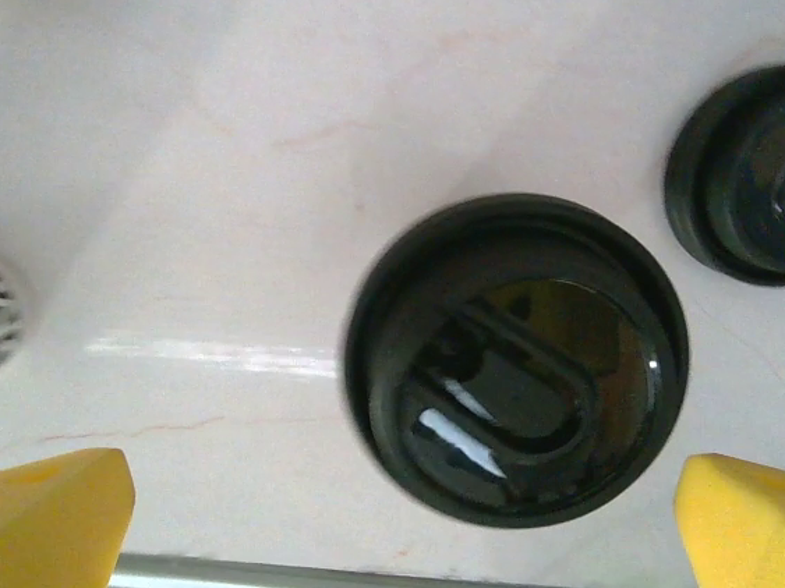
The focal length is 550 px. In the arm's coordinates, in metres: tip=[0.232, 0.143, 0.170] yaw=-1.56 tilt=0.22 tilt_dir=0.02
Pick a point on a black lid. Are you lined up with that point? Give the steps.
Black lid: pixel (756, 162)
Spot straight below the gripper: (403, 394)
Error right in the image ≈ 0.132 m
Error up in the image ≈ 0.050 m
Image right, in the arm's axes = (cos(yaw), sin(yaw)) = (cos(-1.56), sin(-1.56)) = (0.011, -1.000)
Image up, in the arm's axes = (-sin(yaw), cos(yaw)) = (1.000, 0.011)
Move = error right × image right + error up × image up = 0.132 × (0.011, -1.000) + 0.050 × (1.000, 0.011) = (0.051, -0.131) m
Goal = tip + move = (0.232, 0.143) + (0.051, -0.131) = (0.283, 0.012) m
Length of the move = √(0.051² + (-0.131)²) = 0.141 m
Lined up (within 0.02 m)? 0.141 ≥ 0.02, so no
